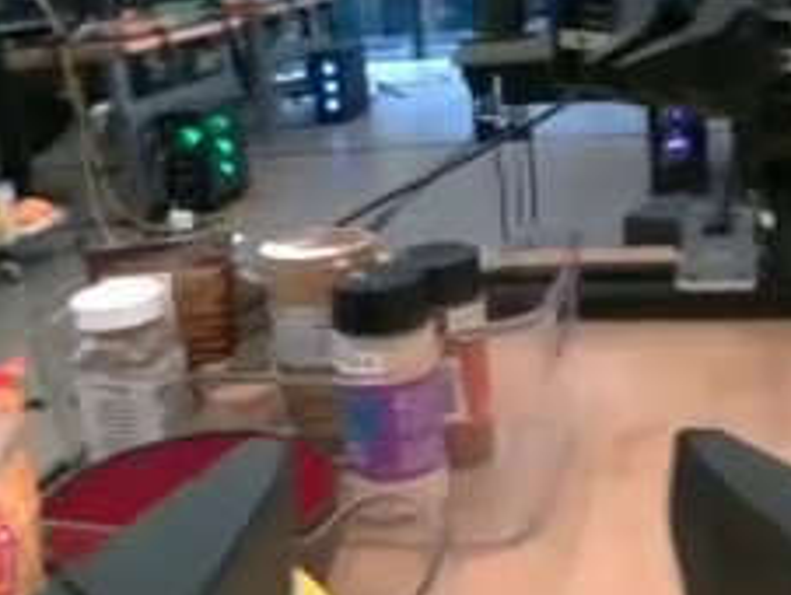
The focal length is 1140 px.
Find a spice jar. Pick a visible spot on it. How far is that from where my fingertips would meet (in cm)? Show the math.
Where the fingertips would meet: pixel (474, 469), depth ≈ 11.0 cm
Spice jar: pixel (449, 260), depth ≈ 53.7 cm
Ahead = object depth − fingertip depth = 53.7 − 11.0 = 42.7 cm
Right of the fingertips ≈ 2.8 cm
Down from the fingertips ≈ -2.4 cm
Total distance = √(ahead² + right² + down²) = √(42.7² + 2.8² + (-2.4)²) = 42.9 cm
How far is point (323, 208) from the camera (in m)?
4.621
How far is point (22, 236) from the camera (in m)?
4.400
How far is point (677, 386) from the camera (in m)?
0.637
